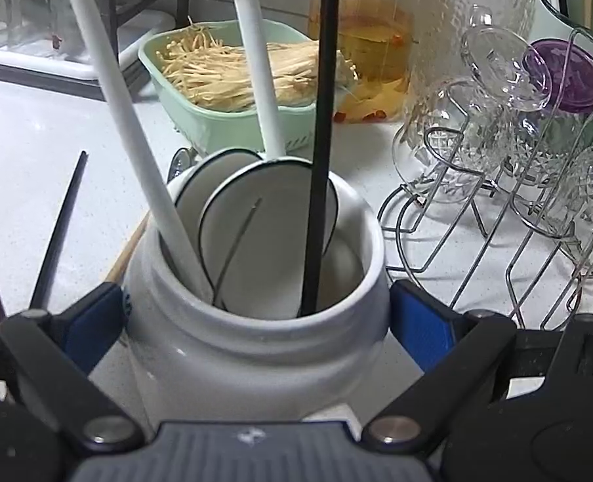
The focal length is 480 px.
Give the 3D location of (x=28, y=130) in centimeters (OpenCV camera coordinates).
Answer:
(-21.7, -8.5, 34.4)

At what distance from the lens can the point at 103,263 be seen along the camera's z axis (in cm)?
26.9

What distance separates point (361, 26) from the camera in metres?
0.36

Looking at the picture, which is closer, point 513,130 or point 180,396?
point 180,396

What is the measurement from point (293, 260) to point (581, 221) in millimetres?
237

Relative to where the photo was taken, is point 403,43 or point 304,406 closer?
point 304,406

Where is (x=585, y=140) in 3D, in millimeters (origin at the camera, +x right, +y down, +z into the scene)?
(180, -55, 258)

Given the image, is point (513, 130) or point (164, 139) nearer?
point (513, 130)

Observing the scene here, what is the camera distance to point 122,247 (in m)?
0.28

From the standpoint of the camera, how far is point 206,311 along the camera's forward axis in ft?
0.34

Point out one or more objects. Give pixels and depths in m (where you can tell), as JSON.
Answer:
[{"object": "shiny wire metal rack", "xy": [477, 262]}, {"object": "glossy white ceramic jar", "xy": [246, 345], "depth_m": 0.105}, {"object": "matt black chopstick", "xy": [322, 96]}]

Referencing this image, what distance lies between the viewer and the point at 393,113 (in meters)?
0.42

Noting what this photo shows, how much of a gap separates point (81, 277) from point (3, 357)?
7.87 inches

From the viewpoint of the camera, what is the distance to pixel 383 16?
352 millimetres

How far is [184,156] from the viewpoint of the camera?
339mm

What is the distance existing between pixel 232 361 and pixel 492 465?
2.65 inches

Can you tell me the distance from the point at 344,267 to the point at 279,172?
32 millimetres

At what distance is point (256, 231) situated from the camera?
0.13 m
